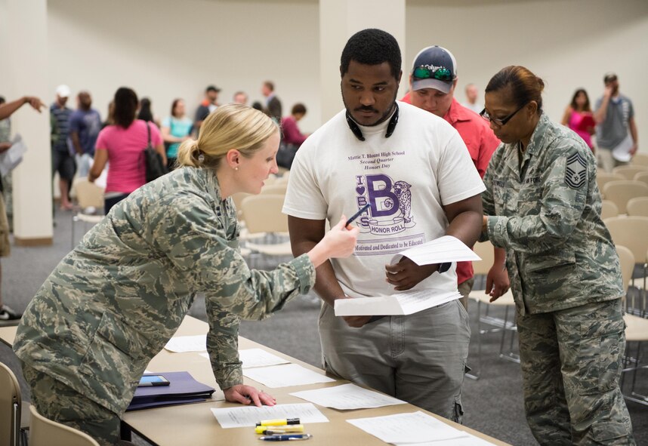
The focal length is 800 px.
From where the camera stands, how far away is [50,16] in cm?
1392

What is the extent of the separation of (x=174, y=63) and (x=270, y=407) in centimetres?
1367

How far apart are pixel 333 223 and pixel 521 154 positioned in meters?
0.80

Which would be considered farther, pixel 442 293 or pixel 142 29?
pixel 142 29

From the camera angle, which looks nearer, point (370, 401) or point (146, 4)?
point (370, 401)

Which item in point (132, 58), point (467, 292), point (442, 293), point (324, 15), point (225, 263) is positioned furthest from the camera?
point (132, 58)

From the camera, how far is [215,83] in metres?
15.5

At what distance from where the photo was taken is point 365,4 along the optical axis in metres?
4.08

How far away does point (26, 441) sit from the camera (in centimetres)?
285

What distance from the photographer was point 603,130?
11.7 meters

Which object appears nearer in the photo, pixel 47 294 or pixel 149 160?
pixel 47 294

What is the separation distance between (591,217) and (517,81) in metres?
0.54

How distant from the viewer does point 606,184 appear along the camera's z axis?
7.17 metres

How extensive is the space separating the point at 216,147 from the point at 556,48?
14215mm

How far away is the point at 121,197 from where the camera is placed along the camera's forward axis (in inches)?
242

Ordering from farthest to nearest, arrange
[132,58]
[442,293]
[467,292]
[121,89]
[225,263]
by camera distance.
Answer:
[132,58]
[121,89]
[467,292]
[442,293]
[225,263]

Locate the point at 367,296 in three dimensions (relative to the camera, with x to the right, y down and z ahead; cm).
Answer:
(13, 22, 233)

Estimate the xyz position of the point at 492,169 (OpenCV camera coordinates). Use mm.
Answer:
(633, -202, 2996)

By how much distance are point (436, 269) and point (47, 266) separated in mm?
6551

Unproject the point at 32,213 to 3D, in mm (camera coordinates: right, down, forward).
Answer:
(-3353, -113, 9141)

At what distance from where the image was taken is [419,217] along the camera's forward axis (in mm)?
2354

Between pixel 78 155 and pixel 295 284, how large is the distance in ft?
41.7

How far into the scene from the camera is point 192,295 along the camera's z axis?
2115 mm
